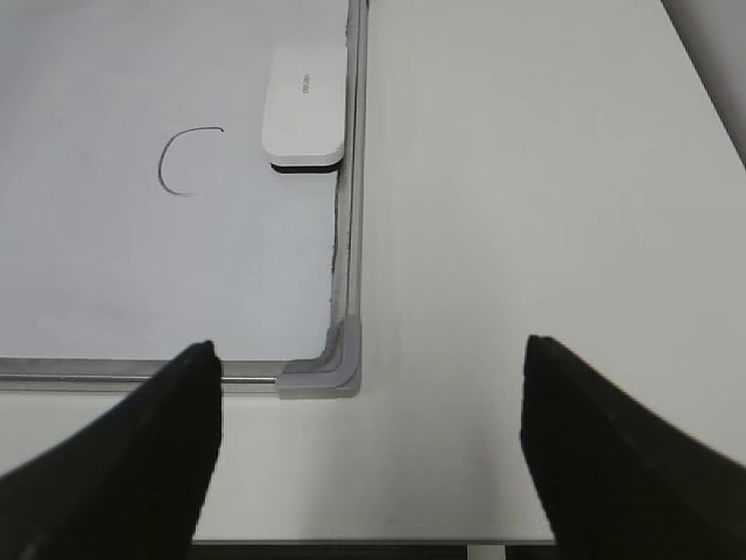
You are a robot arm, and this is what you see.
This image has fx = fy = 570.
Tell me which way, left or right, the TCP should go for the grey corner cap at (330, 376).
Left.
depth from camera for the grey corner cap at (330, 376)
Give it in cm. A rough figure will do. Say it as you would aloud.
Thirty-three centimetres.
